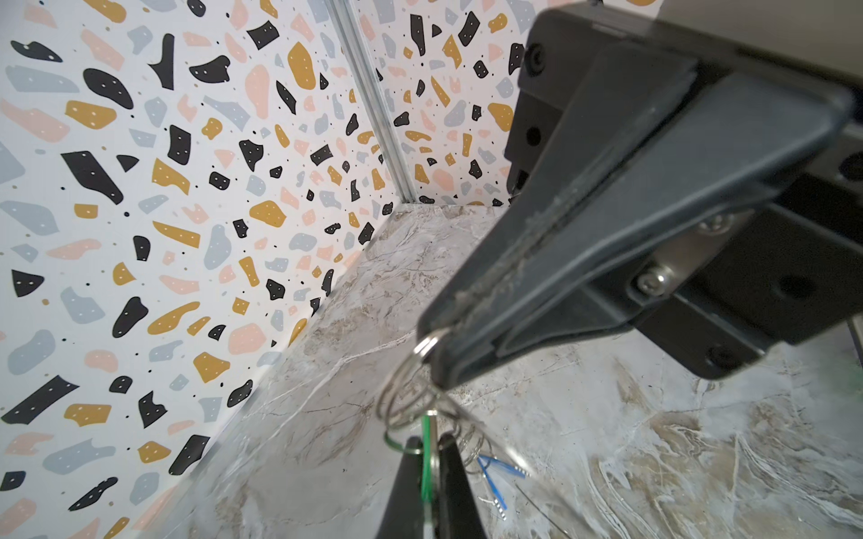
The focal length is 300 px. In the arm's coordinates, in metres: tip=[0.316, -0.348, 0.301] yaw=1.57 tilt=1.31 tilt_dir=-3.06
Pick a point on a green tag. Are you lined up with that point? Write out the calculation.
Green tag: pixel (426, 466)
Spot straight below the gripper: below the image
Gap right in the image ≈ 0.005 m
Gap up in the image ≈ -0.008 m, after correcting for the viewing angle (in raw pixels, the point is above the landing spot)
Image right, in the arm's axes = (cos(yaw), sin(yaw)) = (cos(1.57), sin(1.57)) = (0.001, 1.000)
Image up, in the arm's axes = (-sin(yaw), cos(yaw)) = (-1.000, 0.001)
Move = gap right * image right + gap up * image up = 0.005 * (0.001, 1.000) + (-0.008) * (-1.000, 0.001) = (0.008, 0.005) m
Target = tip + move = (0.316, -0.348) + (0.008, 0.005) = (0.324, -0.343) m
Distance to move = sqrt(0.008^2 + 0.005^2) = 0.009 m
Lined up (within 0.02 m)? 0.009 < 0.02, so yes
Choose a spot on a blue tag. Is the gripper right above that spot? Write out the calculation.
Blue tag: pixel (495, 489)
Spot straight below the gripper: below the image
Gap right in the image ≈ -0.003 m
Gap up in the image ≈ 0.066 m
Image right, in the arm's axes = (cos(yaw), sin(yaw)) = (cos(1.57), sin(1.57)) = (0.001, 1.000)
Image up, in the arm's axes = (-sin(yaw), cos(yaw)) = (-1.000, 0.001)
Move = gap right * image right + gap up * image up = -0.003 * (0.001, 1.000) + 0.066 * (-1.000, 0.001) = (-0.066, -0.003) m
Target = tip + move = (0.316, -0.348) + (-0.066, -0.003) = (0.250, -0.351) m
Distance to move = sqrt((-0.066)^2 + (-0.003)^2) = 0.066 m
Lined up (within 0.02 m)? 0.066 >= 0.02, so no
